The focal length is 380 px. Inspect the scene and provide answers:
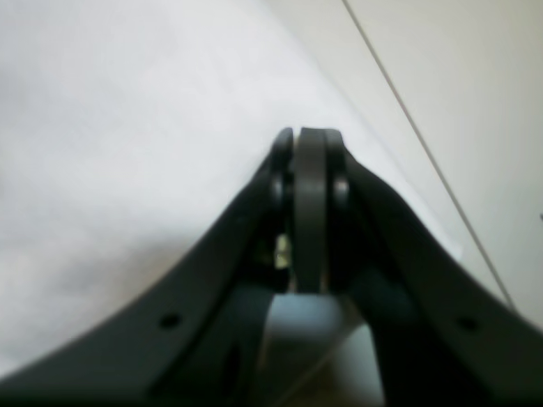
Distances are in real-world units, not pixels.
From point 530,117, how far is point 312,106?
0.094m

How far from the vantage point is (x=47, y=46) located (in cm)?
14.9

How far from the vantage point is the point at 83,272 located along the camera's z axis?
0.474 ft

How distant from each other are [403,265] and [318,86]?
0.101m

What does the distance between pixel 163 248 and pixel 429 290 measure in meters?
0.106

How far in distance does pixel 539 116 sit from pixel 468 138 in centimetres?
3.4

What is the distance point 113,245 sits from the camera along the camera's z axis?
0.473 feet

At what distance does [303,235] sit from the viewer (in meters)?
0.093

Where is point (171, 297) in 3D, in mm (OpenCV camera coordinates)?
(-16, 15, 66)

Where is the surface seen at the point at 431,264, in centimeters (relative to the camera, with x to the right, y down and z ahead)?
(2.9, 1.1, 6.6)

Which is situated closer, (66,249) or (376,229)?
(376,229)

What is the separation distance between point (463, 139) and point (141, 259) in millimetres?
134

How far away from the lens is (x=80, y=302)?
0.144 m

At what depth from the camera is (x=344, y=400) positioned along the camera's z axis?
0.473 feet

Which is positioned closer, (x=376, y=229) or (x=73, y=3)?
(x=376, y=229)

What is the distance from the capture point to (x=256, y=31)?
0.501 ft

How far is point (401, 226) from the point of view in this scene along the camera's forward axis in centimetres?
7.7

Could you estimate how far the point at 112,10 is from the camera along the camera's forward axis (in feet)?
0.496

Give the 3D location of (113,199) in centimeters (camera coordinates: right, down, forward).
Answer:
(-5.6, -0.2, 14.5)

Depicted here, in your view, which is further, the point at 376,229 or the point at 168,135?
the point at 168,135

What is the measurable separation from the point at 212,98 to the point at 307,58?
4.1 cm
